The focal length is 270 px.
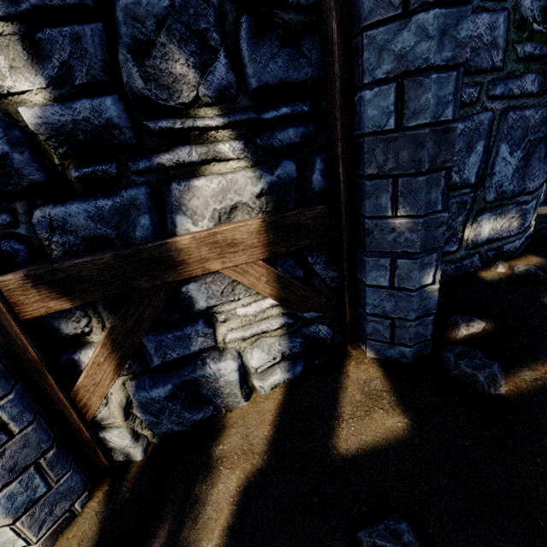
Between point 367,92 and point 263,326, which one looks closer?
point 367,92

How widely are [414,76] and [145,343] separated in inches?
89.2

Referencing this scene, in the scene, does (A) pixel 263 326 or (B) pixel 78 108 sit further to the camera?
(A) pixel 263 326

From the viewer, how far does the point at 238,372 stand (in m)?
2.14

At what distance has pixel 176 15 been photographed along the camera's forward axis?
4.63 feet

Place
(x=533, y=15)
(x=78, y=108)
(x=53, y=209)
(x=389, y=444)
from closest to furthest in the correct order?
(x=78, y=108) → (x=53, y=209) → (x=389, y=444) → (x=533, y=15)

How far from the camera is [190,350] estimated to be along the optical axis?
2.02m

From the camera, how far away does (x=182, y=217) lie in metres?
1.73

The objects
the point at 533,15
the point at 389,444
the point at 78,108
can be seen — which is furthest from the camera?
the point at 533,15

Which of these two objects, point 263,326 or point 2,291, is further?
point 263,326

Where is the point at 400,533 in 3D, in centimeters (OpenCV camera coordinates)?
(62, 127, 133)

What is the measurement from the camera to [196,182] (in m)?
1.72

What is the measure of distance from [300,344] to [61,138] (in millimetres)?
2071

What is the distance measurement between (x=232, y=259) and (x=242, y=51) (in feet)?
3.95

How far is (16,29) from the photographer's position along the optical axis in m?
1.32

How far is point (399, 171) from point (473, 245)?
5.60 ft

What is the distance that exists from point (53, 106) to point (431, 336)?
2792mm

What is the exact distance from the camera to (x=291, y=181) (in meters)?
1.83

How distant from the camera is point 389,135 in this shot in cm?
154

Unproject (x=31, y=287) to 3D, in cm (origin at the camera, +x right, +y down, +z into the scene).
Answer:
(-137, 8, 154)

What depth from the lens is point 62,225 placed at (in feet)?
5.29

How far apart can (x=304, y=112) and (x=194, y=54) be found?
696 mm

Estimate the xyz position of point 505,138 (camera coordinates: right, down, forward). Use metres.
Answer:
(1.99, -1.16, 2.35)
